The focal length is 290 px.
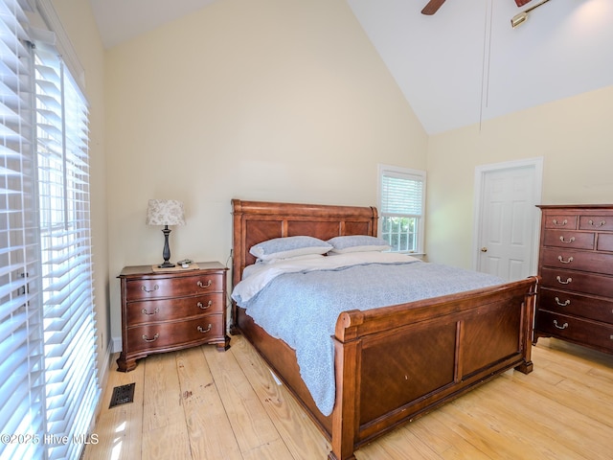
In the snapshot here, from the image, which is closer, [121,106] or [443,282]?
[443,282]

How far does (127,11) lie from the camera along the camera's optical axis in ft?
7.10

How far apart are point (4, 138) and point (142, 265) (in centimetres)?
208

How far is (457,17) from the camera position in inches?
123

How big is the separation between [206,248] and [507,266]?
370 cm

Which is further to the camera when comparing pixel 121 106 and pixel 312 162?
pixel 312 162

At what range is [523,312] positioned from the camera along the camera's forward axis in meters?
2.32

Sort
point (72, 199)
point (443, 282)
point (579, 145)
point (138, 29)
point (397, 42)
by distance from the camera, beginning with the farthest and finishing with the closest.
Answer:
1. point (397, 42)
2. point (579, 145)
3. point (138, 29)
4. point (443, 282)
5. point (72, 199)

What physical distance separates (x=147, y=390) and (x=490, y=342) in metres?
2.51

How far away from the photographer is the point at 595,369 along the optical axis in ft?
8.10

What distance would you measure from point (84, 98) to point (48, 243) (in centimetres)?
97

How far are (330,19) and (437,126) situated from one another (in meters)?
2.14

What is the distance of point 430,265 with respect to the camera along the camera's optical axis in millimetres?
2795

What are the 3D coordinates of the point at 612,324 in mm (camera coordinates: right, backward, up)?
(2578, -2424, -795)

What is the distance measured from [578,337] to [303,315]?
8.81ft

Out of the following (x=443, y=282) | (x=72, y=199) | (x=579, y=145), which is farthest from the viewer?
(x=579, y=145)

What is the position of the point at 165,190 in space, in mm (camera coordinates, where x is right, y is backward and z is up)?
(-1358, -2766, 382)

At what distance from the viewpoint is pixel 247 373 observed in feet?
7.60

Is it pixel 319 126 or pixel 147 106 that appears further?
pixel 319 126

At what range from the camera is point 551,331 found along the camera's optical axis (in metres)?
2.79

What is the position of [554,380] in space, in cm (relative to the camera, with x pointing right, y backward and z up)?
(196, -228, -119)

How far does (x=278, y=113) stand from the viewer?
10.8ft

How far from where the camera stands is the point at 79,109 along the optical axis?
1.59m
